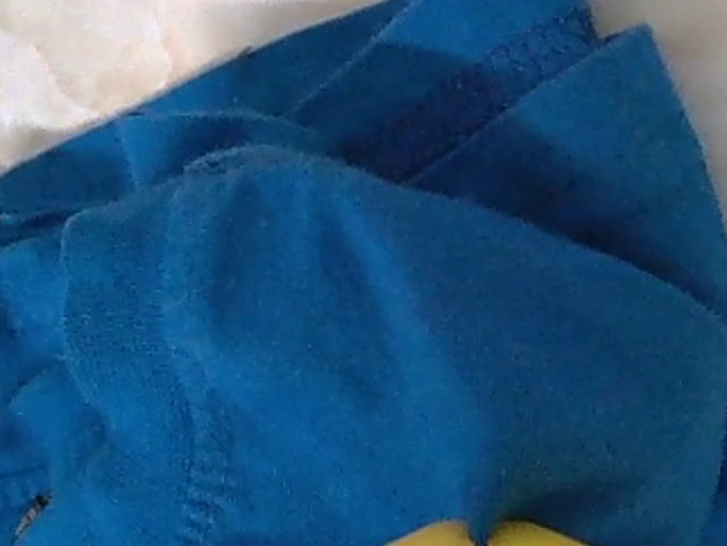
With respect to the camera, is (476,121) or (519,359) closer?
(519,359)

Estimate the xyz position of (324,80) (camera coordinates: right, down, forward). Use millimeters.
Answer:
(-6, -29, 137)

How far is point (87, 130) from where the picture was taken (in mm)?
179

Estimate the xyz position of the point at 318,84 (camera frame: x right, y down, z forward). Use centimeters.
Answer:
(-0.6, -2.8, 13.4)

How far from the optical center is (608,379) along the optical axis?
0.306 ft

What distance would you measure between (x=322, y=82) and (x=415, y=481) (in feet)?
0.200

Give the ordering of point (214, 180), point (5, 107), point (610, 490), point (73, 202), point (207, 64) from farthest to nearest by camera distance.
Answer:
point (5, 107) → point (73, 202) → point (207, 64) → point (214, 180) → point (610, 490)

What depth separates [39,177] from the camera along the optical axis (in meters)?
0.186

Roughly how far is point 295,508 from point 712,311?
0.057m

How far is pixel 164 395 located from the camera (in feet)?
0.416

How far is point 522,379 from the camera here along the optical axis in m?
0.093

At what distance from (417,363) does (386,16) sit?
0.058 metres

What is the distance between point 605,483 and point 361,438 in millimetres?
29

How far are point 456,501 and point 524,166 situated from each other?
42mm

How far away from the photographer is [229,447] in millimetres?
120

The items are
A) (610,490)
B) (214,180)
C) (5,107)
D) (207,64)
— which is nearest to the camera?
(610,490)

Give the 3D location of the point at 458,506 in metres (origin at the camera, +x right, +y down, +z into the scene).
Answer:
(0.010, 0.024, 0.093)

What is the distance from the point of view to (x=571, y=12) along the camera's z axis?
0.351 ft

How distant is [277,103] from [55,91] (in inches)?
2.67

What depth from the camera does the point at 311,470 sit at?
112mm

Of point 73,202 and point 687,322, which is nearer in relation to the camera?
point 687,322

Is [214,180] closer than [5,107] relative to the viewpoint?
Yes

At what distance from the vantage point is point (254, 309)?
0.110 m
